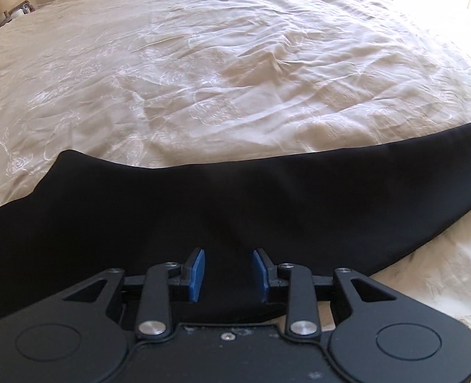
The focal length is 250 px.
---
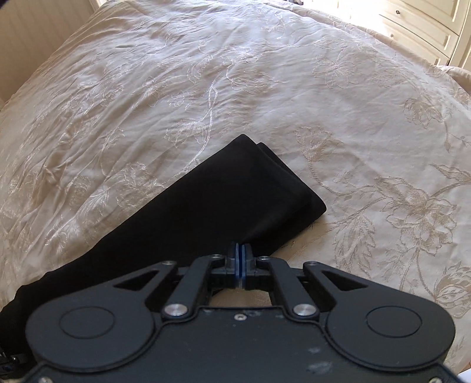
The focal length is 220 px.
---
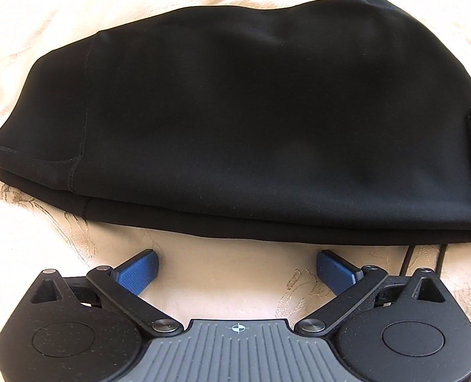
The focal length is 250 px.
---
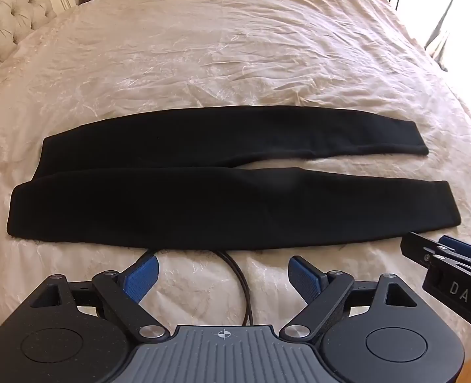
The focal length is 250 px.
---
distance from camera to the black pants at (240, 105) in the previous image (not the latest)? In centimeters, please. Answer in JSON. {"answer_cm": 14.0}
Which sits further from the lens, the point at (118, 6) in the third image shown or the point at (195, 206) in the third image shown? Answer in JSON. {"answer": "point at (118, 6) in the third image shown"}
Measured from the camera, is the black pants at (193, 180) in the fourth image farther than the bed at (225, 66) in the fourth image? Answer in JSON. {"answer": false}
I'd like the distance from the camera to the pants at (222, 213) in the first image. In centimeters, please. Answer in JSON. {"answer_cm": 21.1}
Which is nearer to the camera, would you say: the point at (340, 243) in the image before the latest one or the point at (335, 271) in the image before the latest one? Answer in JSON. {"answer": "point at (335, 271) in the image before the latest one"}
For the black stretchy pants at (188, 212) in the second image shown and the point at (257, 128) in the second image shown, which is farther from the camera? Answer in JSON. {"answer": "point at (257, 128) in the second image shown"}
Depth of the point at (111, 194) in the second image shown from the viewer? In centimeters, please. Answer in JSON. {"answer_cm": 23.0}
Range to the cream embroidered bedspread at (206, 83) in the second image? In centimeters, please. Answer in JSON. {"answer_cm": 28.8}
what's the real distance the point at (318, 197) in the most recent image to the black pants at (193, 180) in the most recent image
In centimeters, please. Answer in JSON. {"answer_cm": 18.1}
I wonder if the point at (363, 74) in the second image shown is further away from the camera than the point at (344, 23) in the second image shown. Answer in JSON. {"answer": false}
